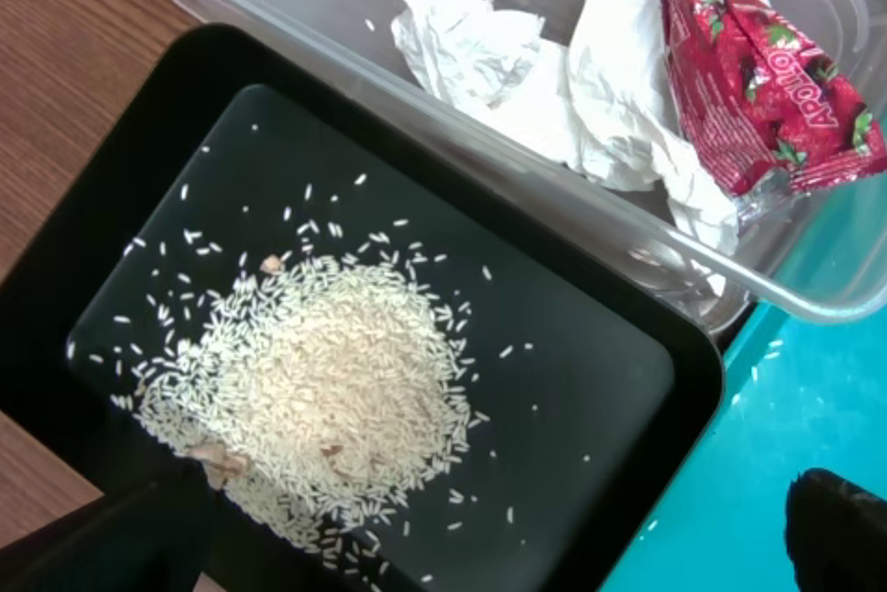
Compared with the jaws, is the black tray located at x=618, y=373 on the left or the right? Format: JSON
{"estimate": "right"}
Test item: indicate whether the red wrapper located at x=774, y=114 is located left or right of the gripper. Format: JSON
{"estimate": "right"}
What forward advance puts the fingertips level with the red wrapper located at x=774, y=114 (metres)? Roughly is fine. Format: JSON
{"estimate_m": 0.14}
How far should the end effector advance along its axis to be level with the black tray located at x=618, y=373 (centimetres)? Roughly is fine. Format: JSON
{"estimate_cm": 15}
